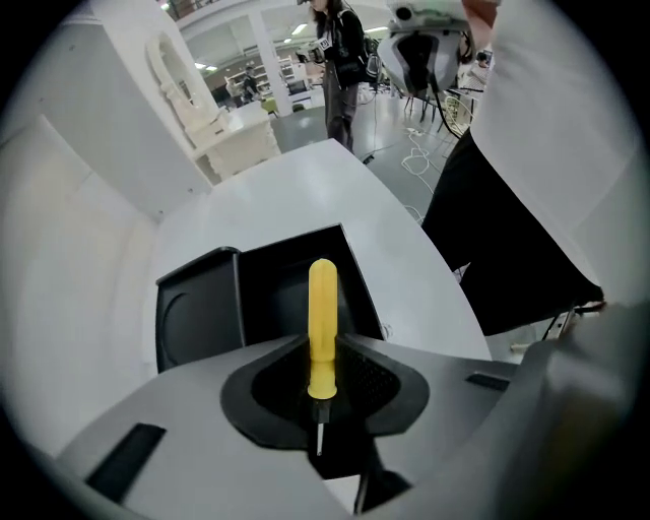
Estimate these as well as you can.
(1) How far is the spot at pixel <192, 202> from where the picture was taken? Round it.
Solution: Around 32 cm.
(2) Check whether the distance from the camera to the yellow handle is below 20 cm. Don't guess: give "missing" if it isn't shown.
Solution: Yes.
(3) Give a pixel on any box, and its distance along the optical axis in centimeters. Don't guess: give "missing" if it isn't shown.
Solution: <269, 284>, 19 cm
